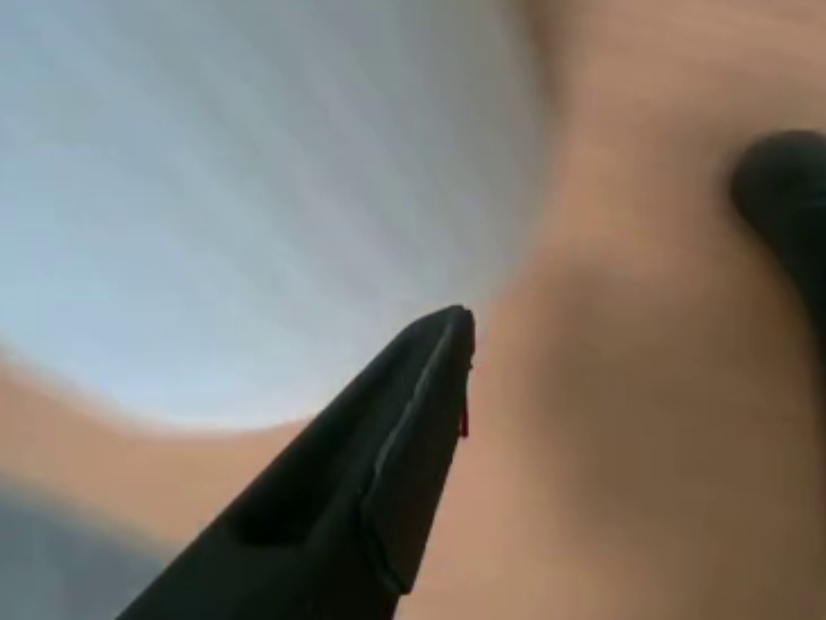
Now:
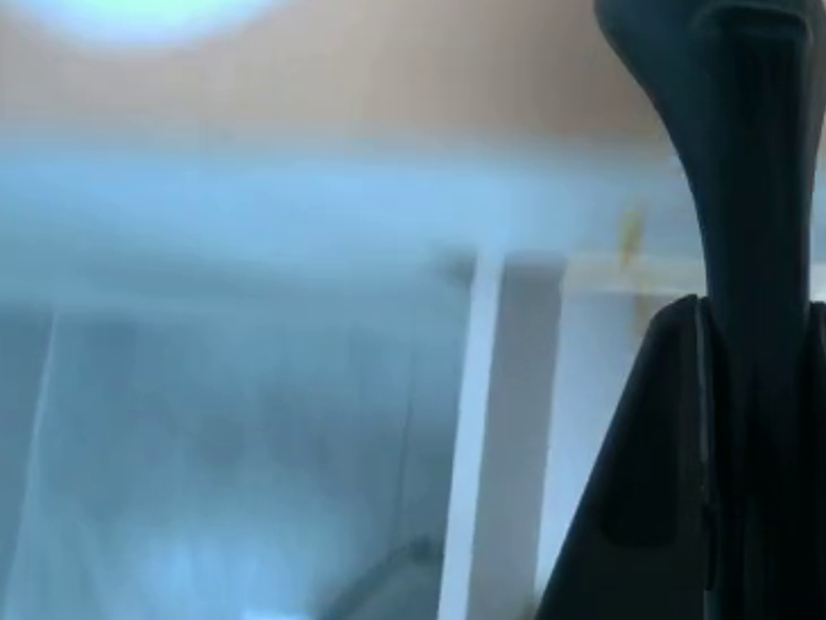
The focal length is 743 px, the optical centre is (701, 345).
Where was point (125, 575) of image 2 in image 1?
out of view
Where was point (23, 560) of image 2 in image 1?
out of view
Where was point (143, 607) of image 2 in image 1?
out of view
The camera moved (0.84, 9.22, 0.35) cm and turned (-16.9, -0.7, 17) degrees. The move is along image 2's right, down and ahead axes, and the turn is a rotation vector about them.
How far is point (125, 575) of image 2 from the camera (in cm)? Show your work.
In image 1: out of view, so can't triangulate
Depth ≈ 106.0 cm
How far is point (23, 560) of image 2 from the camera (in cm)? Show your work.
In image 1: out of view, so can't triangulate
Depth ≈ 108.0 cm
